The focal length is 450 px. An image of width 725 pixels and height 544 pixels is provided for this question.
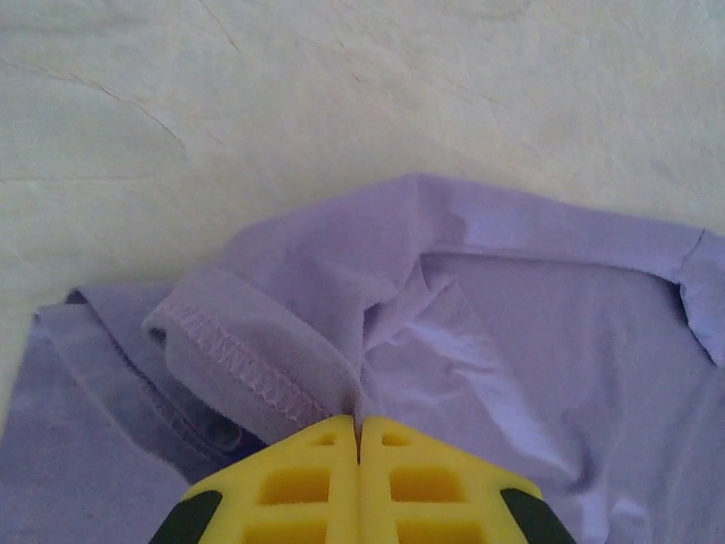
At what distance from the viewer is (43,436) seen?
0.171m

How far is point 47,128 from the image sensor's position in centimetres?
17.7

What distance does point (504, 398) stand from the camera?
257mm

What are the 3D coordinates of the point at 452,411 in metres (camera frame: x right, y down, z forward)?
(0.053, 0.076, 0.243)

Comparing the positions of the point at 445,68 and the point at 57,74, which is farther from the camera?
the point at 445,68

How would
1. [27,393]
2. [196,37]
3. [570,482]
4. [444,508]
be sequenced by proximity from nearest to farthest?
[444,508] → [27,393] → [196,37] → [570,482]

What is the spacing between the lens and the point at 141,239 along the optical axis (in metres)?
0.191

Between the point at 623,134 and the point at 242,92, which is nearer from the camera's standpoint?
the point at 242,92

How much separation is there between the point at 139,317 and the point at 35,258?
46 millimetres

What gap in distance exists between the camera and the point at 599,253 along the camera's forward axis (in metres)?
0.296

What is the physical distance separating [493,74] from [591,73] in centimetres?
9.4

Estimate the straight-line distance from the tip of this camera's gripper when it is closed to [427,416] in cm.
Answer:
15.3

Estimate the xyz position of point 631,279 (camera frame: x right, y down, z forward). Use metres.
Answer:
(0.198, 0.004, 0.317)

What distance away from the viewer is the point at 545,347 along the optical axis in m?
0.280

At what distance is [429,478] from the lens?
0.234ft

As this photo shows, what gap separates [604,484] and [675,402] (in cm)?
9.7

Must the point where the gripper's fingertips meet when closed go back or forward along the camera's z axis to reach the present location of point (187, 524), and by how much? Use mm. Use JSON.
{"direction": "back", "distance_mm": 37}

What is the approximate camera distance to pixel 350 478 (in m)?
0.066

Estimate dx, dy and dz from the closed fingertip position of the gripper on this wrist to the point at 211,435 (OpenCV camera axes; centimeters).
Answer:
(-6.0, 3.2, 9.0)

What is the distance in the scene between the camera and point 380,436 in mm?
81

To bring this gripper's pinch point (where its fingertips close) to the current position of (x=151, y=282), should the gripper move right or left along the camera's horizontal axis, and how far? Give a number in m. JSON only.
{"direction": "left", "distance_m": 0.088}

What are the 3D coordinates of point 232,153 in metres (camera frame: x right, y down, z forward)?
(-0.058, -0.056, 0.208)

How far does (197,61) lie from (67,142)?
6.7 cm

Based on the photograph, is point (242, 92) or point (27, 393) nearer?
point (27, 393)

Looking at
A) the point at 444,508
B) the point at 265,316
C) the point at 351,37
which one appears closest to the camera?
the point at 444,508

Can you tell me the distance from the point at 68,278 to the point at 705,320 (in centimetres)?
41.7

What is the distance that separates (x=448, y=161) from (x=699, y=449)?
0.953 ft
